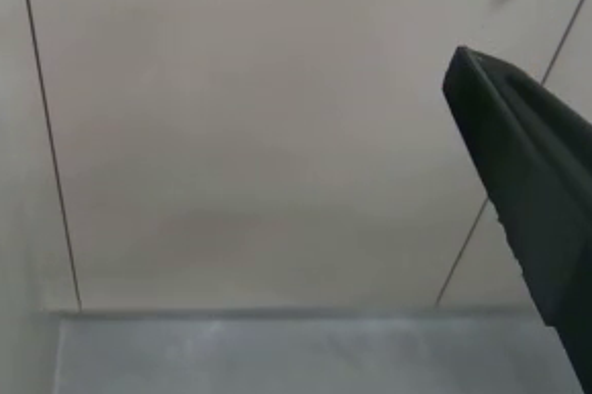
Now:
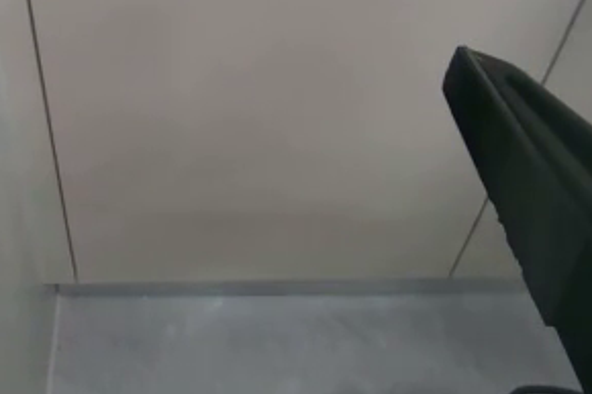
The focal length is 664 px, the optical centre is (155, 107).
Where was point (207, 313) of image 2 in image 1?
[205, 337]
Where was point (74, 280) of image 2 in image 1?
[77, 304]
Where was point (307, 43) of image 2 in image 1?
[298, 94]
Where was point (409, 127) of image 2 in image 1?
[395, 168]
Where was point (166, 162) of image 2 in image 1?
[166, 199]
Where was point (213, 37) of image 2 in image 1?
[210, 89]
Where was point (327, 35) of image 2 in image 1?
[317, 87]
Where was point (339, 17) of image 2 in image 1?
[328, 71]
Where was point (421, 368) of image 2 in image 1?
[408, 392]
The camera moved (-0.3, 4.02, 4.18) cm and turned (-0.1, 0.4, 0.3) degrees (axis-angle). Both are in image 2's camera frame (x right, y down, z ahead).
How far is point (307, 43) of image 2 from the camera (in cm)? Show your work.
In image 1: (298, 94)
Lens distortion: small
Without the rotation = (298, 94) rotated by (0.1, -0.4, -0.3) degrees = (293, 92)
Parallax in y = 92 − 43 = 49 px
Pixels from centre = 92 − 107 = -15 px
Depth = (focal length × move down − pixels from centre × move ahead) ÷ parallax = (664 × 4.02 − (-15) × 4.18) ÷ 49 = (2669.28 − (-62.7)) ÷ 49 = 2731.98 ÷ 49 = 55.8 cm
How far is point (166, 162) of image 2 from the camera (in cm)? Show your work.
In image 1: (166, 199)
Lens distortion: small
Without the rotation = (166, 199) rotated by (0.1, -0.4, -0.3) degrees = (162, 198)
Parallax in y = 198 − 162 = 36 px
Pixels from centre = 198 − 107 = 91 px
Depth = (focal length × move down − pixels from centre × move ahead) ÷ parallax = (664 × 4.02 − 91 × 4.18) ÷ 36 = (2669.28 − 380.38) ÷ 36 = 2288.9 ÷ 36 = 63.6 cm
